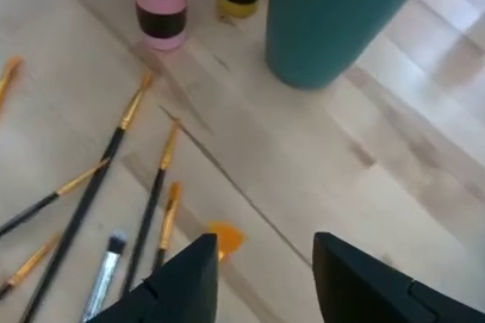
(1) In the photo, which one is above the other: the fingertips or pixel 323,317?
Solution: the fingertips
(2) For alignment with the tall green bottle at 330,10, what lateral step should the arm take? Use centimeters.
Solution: right: 3.5 centimeters
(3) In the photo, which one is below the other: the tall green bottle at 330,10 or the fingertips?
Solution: the fingertips
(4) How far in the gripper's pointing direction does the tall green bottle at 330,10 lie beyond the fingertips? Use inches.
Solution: 4.4 inches
